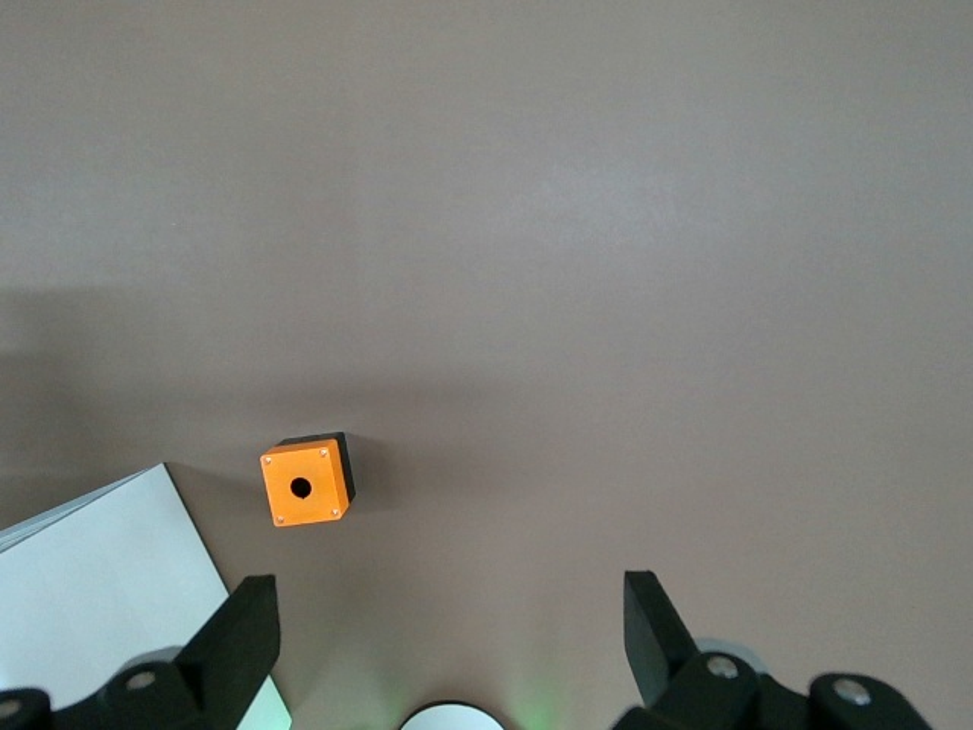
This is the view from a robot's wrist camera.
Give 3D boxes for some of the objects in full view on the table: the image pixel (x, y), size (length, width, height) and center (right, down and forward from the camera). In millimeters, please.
1. orange square box: [307, 479], [84, 80, 63], [-181, 114, 620] mm

